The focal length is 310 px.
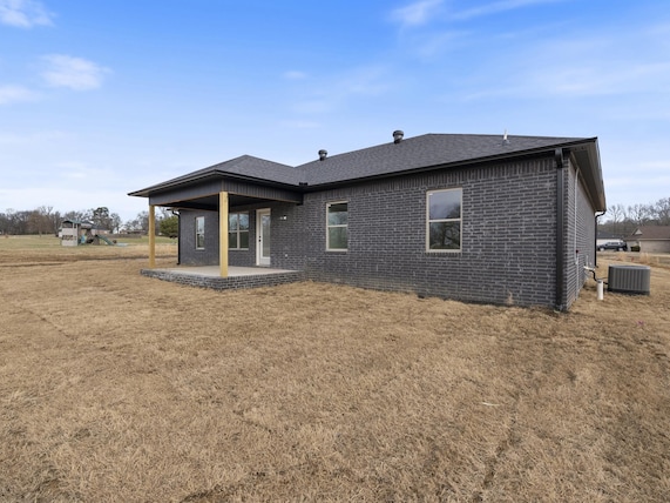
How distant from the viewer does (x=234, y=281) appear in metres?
8.49

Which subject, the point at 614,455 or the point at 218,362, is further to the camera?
the point at 218,362

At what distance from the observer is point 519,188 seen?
6.44m

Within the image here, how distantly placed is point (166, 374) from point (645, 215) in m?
93.7

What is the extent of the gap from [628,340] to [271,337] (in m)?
5.07

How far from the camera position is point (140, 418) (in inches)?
91.0

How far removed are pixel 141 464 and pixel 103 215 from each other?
9764 centimetres

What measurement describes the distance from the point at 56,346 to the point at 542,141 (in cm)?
902

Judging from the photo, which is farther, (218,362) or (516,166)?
(516,166)

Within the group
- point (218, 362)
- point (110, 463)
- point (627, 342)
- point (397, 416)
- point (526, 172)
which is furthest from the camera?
point (526, 172)

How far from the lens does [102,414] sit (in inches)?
92.7

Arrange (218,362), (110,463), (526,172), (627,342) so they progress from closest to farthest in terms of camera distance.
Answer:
(110,463) → (218,362) → (627,342) → (526,172)

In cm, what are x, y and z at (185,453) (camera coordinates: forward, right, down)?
(193, -94, 126)

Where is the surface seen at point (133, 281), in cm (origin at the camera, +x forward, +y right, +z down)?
(1006, -664, 97)

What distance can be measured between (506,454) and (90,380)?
11.8 feet

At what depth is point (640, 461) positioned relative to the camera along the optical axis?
1.96 m

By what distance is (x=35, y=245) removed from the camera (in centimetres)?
3190

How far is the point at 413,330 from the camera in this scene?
483cm

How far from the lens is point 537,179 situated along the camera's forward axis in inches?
245

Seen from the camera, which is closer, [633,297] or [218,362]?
[218,362]

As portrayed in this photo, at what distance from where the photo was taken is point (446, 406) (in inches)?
103

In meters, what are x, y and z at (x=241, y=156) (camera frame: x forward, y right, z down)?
(11.63, -3.56, -3.58)

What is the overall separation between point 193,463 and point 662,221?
8885cm
